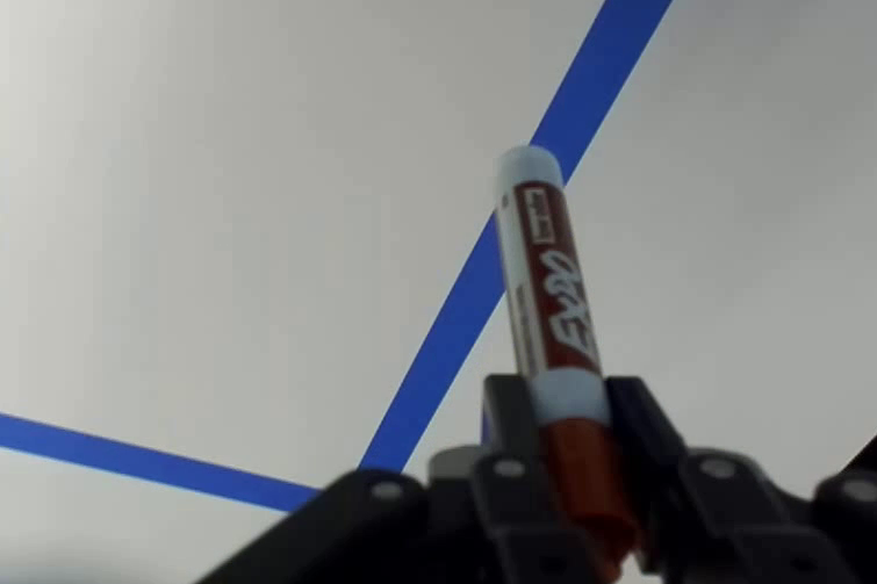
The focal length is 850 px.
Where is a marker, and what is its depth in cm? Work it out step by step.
Location: (552, 326)
Endpoints: (519, 373), (599, 356)
Size in pixels = sqrt((599 - 519)^2 + (373 - 356)^2) = 82 px
True size ≈ 1.6 cm
Distance = focal length * true size / size in pixels = 850 * 1.6 / 82 = 16.6 cm
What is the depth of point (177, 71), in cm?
32.3
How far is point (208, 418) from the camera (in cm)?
43.3
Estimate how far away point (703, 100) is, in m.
0.346
